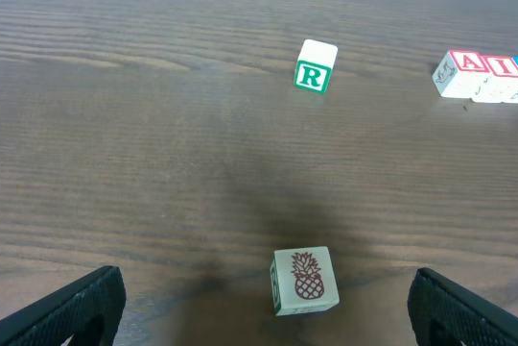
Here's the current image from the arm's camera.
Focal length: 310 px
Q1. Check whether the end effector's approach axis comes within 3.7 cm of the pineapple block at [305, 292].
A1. No

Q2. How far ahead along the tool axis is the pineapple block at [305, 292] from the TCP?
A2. About 0.043 m

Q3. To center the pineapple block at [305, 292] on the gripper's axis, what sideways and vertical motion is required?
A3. Right 0.021 m / down 0.050 m

